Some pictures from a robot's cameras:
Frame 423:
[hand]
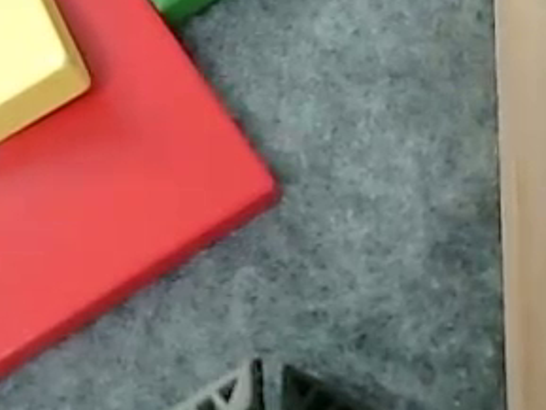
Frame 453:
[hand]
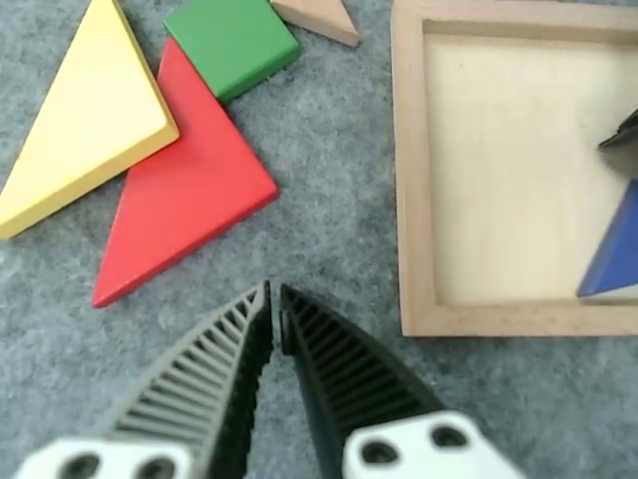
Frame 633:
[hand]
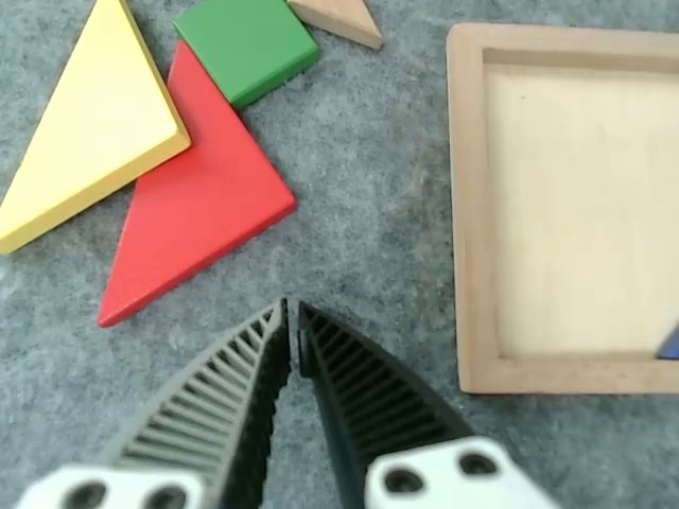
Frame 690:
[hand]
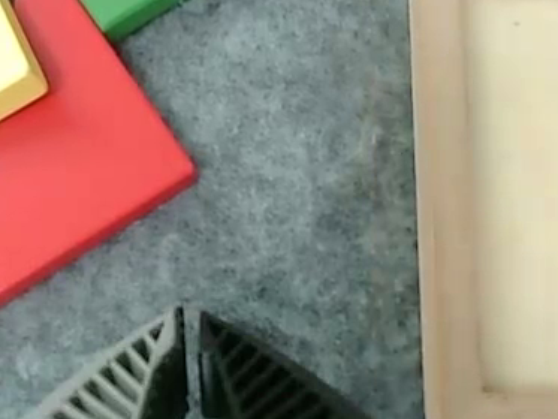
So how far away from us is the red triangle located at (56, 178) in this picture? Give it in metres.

0.144

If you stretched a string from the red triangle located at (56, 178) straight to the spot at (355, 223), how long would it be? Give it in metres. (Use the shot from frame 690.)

0.067

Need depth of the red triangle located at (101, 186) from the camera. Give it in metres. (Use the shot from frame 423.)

0.150

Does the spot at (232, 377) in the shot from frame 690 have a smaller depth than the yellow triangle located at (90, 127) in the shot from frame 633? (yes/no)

yes

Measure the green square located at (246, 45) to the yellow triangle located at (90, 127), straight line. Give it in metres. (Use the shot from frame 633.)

0.055

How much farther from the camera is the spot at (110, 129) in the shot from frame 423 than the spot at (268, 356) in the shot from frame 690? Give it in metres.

0.036

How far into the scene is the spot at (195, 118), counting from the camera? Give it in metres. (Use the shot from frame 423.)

0.154

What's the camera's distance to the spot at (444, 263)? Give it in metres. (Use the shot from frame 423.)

0.152

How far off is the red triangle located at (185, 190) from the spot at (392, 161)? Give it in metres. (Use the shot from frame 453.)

0.072

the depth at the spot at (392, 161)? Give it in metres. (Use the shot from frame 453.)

0.161

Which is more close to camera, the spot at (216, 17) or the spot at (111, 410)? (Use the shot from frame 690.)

spot at (111, 410)

